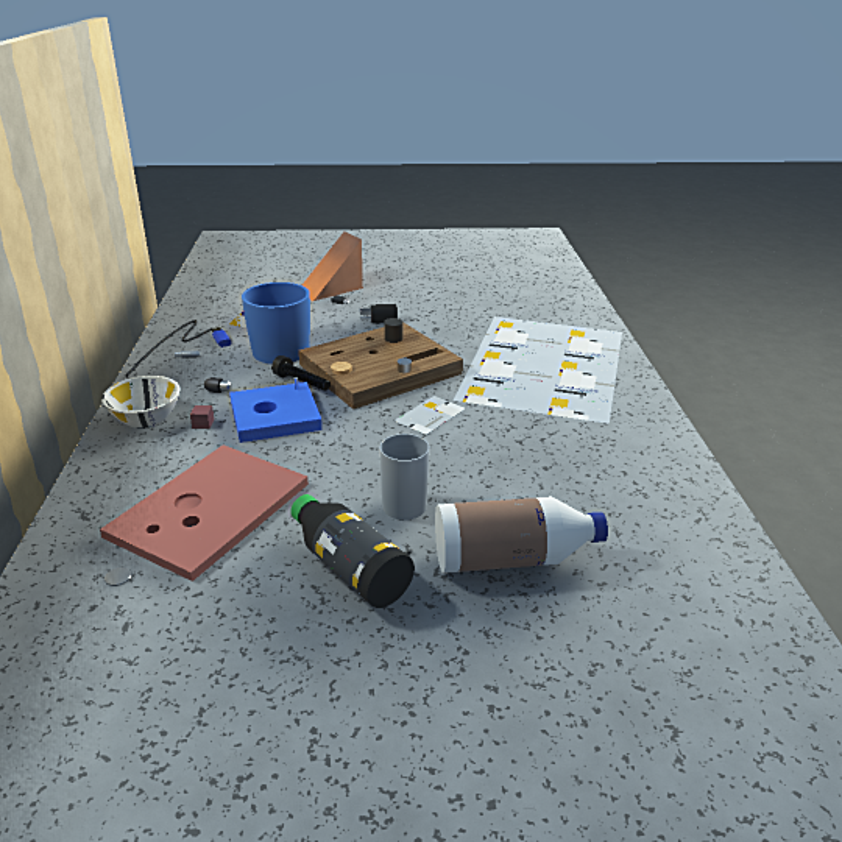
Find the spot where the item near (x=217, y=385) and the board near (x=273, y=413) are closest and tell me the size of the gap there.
1in.
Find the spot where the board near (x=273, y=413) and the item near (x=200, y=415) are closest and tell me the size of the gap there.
1in.
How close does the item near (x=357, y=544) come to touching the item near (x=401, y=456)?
2in.
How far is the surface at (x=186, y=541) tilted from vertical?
90°.
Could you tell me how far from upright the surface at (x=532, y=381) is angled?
90°.
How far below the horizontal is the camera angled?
31°.
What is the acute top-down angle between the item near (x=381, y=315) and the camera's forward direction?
83°.
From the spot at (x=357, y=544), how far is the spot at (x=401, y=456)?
6in.
